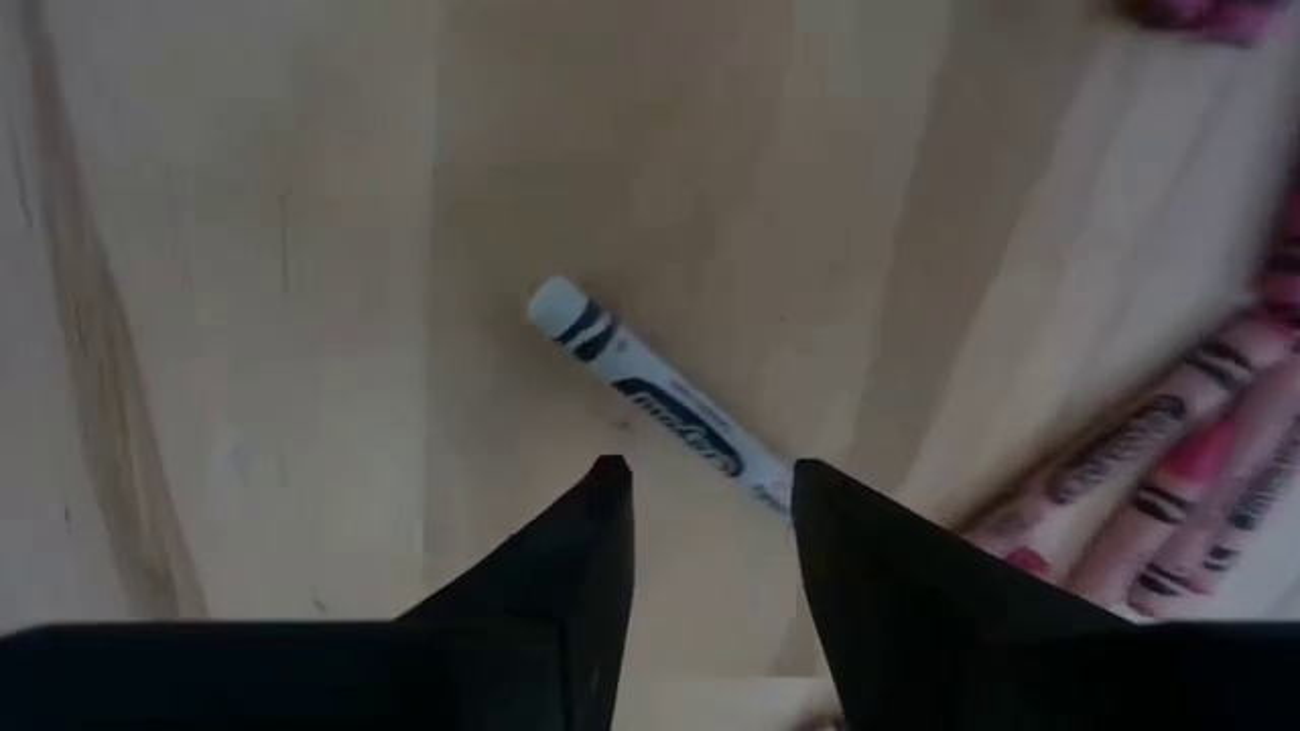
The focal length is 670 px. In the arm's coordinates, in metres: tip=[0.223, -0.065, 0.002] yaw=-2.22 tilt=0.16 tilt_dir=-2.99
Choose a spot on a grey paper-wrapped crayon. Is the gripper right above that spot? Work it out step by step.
Grey paper-wrapped crayon: pixel (661, 396)
Where the gripper would land: (707, 436)
Offset right in the image: about -0.009 m
Offset up in the image: about 0.009 m
Image right, in the arm's axes = (cos(yaw), sin(yaw)) = (cos(-2.22), sin(-2.22)) = (-0.605, -0.797)
Image up, in the arm's axes = (-sin(yaw), cos(yaw)) = (0.797, -0.605)
Move = offset right * image right + offset up * image up = -0.009 * (-0.605, -0.797) + 0.009 * (0.797, -0.605) = (0.013, 0.002) m
Target = tip + move = (0.223, -0.065) + (0.013, 0.002) = (0.236, -0.063) m
Length of the move = sqrt(0.013^2 + 0.002^2) = 0.013 m
Lined up (within 0.02 m)? 0.013 < 0.02, so yes
